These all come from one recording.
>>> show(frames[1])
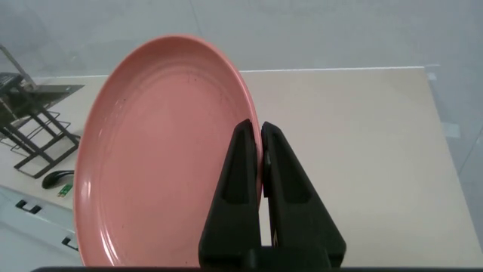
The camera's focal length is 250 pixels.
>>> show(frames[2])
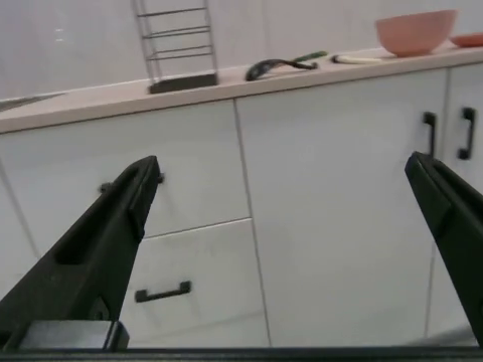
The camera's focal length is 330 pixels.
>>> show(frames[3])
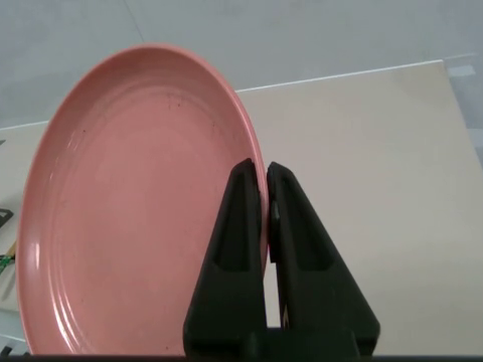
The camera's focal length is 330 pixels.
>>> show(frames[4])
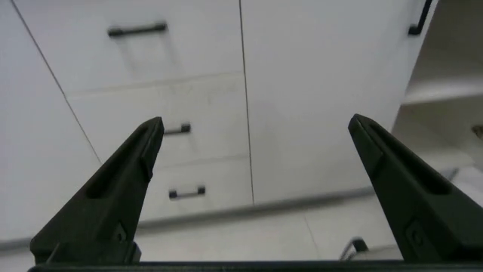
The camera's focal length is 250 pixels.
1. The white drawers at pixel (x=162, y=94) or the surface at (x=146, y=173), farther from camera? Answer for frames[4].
the white drawers at pixel (x=162, y=94)
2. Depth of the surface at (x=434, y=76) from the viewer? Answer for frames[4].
around 28.5 inches
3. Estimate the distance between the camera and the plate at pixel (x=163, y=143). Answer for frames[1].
around 6.6 inches
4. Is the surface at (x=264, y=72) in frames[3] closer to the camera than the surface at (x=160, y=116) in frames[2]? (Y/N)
N
